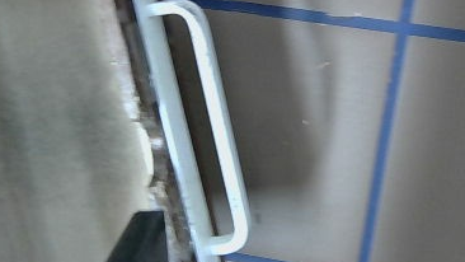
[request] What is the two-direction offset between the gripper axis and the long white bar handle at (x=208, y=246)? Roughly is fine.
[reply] 7cm to the left; 11cm down
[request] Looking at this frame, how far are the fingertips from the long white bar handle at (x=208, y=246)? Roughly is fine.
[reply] 23cm
